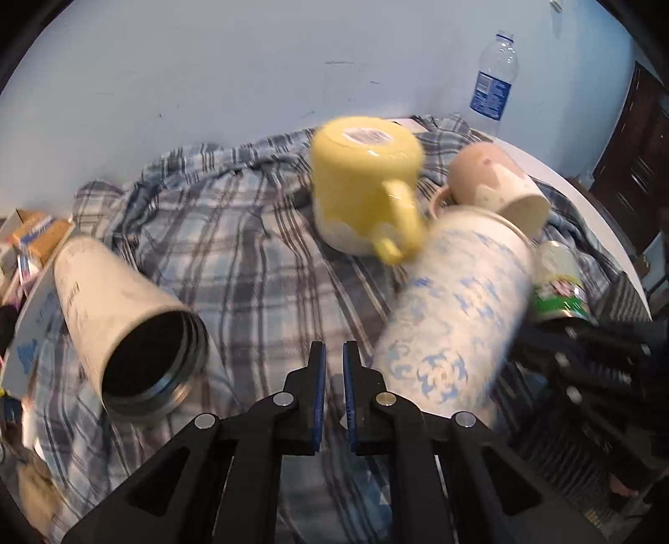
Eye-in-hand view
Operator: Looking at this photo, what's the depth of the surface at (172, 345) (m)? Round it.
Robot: 0.15 m.
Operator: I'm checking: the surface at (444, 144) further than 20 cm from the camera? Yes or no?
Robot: Yes.
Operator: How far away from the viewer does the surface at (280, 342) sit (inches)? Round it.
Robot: 7 in.
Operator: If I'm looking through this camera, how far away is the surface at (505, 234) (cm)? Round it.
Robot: 12 cm.
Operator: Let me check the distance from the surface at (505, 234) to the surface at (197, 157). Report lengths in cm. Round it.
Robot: 34 cm.
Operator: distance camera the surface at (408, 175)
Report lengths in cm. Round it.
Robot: 15 cm.
